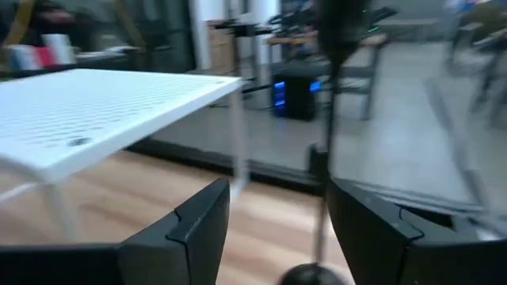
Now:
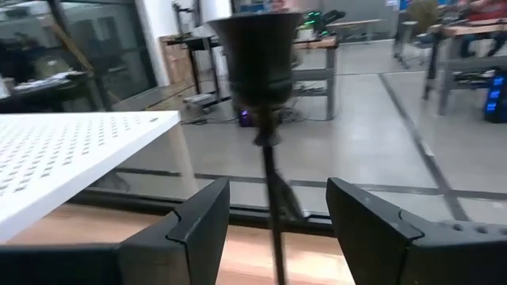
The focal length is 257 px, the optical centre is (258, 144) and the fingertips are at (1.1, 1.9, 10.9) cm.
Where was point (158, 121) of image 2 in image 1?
[222, 83]
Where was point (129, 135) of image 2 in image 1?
[196, 92]
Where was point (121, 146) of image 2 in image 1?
[188, 101]
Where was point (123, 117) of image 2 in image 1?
[191, 78]
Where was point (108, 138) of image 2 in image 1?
[176, 93]
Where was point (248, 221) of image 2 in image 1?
[284, 184]
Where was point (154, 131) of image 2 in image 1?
[218, 90]
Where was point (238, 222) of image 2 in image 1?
[276, 182]
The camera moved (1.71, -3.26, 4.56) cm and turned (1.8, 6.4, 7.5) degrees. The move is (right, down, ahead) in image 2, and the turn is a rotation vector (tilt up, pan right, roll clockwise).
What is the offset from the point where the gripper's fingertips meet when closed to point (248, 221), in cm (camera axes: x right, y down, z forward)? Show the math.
In image 1: (284, 184)
Lens distortion: small
With the camera's turn undone = (284, 184) rotated by (-1.8, -6.4, -7.5) degrees = (261, 190)
Shift in y = 190 − 221 = -31 px
Pixels from centre = 190 − 144 = 46 px
Depth = (focal length × move down − pixels from centre × move ahead) ÷ shift = (257 × (-3.26) − 46 × 4.56) ÷ (-31) = (-837.82 − 209.76) ÷ (-31) = -1047.58 ÷ (-31) = 33.8 cm
Right of the camera = (x − centre x) × depth ÷ focal length = (248 − 258) × 33.8 ÷ 257 = -1.3 cm
Down from the camera = (y − centre y) × depth ÷ focal length = (221 − 144) × 33.8 ÷ 257 = 10.1 cm
Offset = (right, down, depth) − fingertips = (-1.3, 10.1, 33.8) − (1.1, 1.9, 10.9) = (-2.4, 8.2, 22.9) cm
Between the fingers? no
